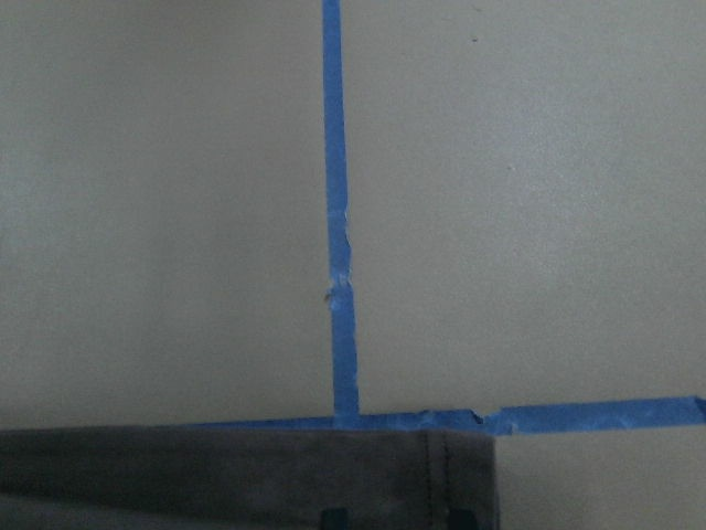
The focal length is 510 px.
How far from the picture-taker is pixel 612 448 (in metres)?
0.18

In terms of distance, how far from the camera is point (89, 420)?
0.21m

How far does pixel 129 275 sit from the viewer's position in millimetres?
236

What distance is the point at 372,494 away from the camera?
0.574ft

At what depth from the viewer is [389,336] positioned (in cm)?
20.8

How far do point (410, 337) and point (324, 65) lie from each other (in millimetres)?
154

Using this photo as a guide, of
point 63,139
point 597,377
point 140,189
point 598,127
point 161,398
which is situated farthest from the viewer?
point 63,139

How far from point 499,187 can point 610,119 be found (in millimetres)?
62

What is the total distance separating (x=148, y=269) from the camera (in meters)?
0.24

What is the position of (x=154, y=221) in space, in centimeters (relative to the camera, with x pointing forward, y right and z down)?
(24.6, -9.6, -2.0)

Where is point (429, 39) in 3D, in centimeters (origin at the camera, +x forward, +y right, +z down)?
(26.7, 3.9, -11.7)

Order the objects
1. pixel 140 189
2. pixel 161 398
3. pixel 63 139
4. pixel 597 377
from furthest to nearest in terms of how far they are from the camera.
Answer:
pixel 63 139, pixel 140 189, pixel 161 398, pixel 597 377

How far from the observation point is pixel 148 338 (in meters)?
0.22

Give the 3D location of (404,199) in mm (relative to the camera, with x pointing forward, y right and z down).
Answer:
(232, 23, -29)

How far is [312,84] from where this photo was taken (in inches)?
10.47

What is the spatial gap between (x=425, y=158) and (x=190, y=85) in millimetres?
137

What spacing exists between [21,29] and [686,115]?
14.89 inches

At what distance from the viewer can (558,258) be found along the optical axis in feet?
0.69

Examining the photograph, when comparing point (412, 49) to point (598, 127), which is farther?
point (412, 49)

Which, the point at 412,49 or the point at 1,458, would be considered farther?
the point at 412,49

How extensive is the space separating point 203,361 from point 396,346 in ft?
0.27

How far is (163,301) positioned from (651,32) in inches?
10.46

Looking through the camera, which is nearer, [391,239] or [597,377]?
[597,377]
